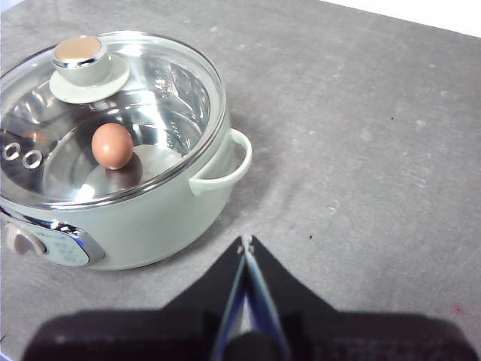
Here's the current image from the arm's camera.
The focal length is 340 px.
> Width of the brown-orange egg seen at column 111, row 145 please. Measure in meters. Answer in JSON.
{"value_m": 0.042}
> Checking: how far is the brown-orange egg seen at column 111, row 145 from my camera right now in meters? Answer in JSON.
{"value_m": 0.359}
